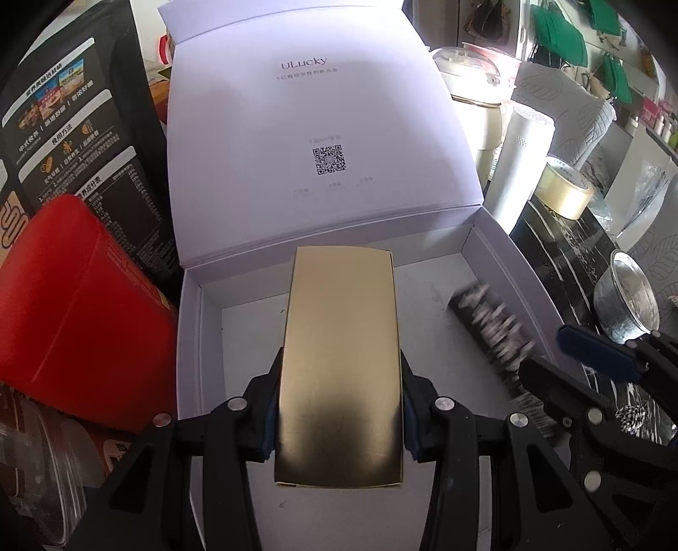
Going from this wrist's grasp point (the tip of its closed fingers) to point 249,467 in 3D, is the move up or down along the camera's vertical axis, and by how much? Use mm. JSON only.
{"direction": "down", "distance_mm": 81}

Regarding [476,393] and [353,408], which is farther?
[476,393]

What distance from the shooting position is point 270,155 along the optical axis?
14.8 cm

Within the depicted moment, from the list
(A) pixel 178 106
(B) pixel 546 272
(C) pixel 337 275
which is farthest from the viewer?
(B) pixel 546 272

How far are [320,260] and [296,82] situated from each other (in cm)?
13.9

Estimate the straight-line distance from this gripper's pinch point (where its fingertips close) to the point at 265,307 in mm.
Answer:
86

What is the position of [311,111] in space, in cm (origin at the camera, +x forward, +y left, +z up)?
(14.6, 1.8, 11.9)

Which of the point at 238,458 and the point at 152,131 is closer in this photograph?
the point at 238,458

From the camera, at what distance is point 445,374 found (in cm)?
15.9

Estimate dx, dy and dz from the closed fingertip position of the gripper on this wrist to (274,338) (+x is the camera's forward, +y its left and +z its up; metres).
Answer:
(0.050, 0.045, -0.002)

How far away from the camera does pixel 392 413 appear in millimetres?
82

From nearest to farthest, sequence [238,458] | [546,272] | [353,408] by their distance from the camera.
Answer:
[238,458]
[353,408]
[546,272]

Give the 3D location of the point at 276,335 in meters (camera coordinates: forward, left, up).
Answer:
(0.181, 0.044, -0.035)

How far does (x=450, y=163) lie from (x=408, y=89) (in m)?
0.067

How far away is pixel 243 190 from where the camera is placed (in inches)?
5.87

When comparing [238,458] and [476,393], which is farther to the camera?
[476,393]

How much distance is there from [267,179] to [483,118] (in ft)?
0.622

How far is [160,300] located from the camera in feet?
0.417

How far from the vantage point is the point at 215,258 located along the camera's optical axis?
15.4 cm

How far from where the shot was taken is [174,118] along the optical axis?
0.442ft

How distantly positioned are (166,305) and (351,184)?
137 mm

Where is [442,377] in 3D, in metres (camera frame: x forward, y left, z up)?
(0.158, -0.070, -0.061)

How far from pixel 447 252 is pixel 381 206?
0.084 m

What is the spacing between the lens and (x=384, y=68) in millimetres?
146

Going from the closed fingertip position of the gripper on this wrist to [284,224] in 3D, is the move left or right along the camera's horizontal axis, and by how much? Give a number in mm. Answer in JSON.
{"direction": "left", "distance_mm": 33}

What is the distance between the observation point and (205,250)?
5.96 inches

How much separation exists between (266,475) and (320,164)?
20.1 cm
